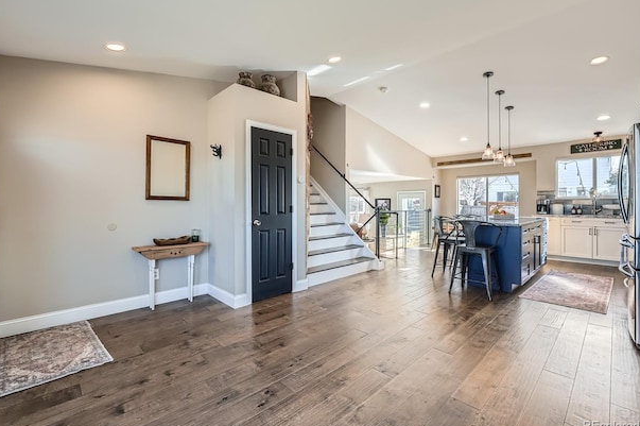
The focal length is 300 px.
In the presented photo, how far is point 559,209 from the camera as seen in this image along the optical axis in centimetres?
685

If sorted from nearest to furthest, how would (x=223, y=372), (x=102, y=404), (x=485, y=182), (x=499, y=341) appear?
1. (x=102, y=404)
2. (x=223, y=372)
3. (x=499, y=341)
4. (x=485, y=182)

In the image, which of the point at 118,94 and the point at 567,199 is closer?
the point at 118,94

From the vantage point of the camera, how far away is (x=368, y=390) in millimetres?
2033

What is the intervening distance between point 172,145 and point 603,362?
15.2ft

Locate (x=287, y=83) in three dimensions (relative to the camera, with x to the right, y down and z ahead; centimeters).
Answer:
(-48, -186, 432)

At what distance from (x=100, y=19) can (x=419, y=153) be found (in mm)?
7664

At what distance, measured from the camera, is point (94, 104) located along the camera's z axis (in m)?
3.15

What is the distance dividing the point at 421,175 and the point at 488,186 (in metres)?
1.85

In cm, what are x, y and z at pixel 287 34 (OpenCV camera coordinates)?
(-33, -178, 299)

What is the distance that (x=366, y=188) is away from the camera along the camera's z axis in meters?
11.6

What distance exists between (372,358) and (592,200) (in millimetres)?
6880

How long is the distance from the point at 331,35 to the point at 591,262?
6774 mm

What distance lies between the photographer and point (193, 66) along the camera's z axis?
3.47 metres

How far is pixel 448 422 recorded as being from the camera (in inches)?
68.5

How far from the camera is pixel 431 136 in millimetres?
7441

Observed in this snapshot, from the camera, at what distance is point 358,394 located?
6.52ft

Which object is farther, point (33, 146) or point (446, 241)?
point (446, 241)

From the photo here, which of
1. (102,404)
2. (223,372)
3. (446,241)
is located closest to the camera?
(102,404)

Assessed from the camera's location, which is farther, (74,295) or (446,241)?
(446,241)

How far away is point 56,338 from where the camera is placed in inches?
108

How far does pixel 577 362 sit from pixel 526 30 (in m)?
3.45

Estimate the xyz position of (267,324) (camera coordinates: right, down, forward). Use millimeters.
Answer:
(-533, 1133, 3099)
